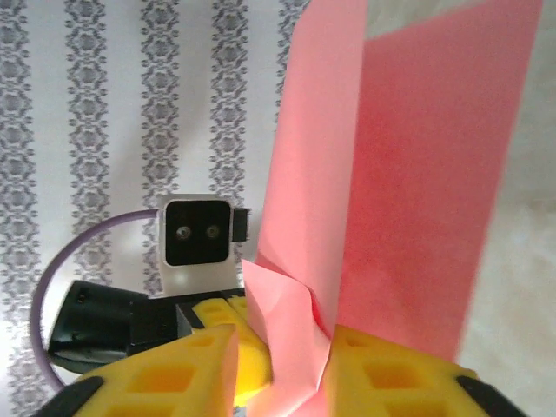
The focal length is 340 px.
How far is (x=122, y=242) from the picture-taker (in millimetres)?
647

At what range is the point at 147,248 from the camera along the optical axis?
2.149 feet

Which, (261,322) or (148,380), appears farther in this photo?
(261,322)

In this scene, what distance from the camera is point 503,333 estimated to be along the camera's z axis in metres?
0.246

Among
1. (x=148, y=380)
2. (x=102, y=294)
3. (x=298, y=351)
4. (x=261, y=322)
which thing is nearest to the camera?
(x=148, y=380)

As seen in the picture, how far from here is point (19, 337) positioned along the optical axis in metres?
0.649

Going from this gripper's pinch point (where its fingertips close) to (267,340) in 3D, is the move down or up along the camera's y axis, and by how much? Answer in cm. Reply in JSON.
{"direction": "down", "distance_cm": 1.9}

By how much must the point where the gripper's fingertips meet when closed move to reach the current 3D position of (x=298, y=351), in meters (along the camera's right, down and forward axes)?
(0.006, 0.014, 0.027)

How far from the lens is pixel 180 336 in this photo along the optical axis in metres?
0.182

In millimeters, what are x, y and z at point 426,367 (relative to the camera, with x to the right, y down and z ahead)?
(30, 31, 68)

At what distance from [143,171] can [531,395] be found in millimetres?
665

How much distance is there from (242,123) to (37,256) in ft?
1.595

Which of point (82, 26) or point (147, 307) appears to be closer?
point (147, 307)

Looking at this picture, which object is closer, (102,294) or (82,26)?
(102,294)

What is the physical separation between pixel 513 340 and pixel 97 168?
0.698 m

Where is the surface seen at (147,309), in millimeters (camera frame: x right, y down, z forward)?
(-76, 57, 198)

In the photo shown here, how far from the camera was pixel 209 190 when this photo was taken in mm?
709

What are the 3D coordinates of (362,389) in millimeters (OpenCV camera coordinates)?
(15, 32, 62)

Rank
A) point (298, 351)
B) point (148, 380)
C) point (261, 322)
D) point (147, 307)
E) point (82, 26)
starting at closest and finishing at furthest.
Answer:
point (148, 380), point (298, 351), point (261, 322), point (147, 307), point (82, 26)

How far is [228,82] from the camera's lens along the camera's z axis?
688mm

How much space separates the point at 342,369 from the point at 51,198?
751 millimetres

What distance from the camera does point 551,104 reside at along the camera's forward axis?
0.212 metres

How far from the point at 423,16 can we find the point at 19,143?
2.327ft

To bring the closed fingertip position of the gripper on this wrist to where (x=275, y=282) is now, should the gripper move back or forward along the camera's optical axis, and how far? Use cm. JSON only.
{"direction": "forward", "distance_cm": 4.1}

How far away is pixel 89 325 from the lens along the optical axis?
24.3 centimetres

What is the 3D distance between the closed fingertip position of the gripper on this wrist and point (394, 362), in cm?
3.3

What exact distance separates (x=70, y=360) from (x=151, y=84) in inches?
22.00
